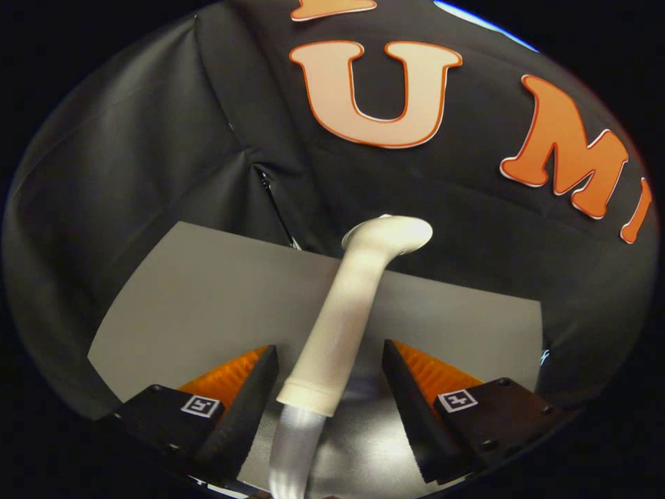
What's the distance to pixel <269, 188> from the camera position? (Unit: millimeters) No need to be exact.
732 mm.

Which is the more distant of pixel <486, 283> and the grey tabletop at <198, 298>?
I think pixel <486, 283>.

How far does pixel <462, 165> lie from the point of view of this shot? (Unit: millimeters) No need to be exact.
Roughly 423 mm.

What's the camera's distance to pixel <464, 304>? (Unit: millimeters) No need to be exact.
207 mm.

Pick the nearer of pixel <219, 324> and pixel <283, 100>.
Pixel <219, 324>, by the look of it.

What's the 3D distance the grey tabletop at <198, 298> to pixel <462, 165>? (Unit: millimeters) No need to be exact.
I'd say 571 mm.

